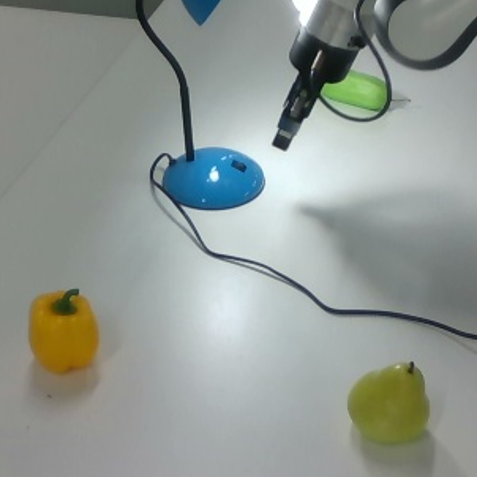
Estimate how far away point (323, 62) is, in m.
1.112
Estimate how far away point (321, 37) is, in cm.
108.7
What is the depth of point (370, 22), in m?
1.072
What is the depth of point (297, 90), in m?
1.140
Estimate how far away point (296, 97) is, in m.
1.146
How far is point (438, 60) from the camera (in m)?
0.966
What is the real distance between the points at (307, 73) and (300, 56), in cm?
2.1
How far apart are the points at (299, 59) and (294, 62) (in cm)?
0.9
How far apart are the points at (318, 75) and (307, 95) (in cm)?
3.1
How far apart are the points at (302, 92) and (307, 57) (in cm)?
4.5
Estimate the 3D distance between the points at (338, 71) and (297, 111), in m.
0.066
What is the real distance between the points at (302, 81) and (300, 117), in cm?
4.3
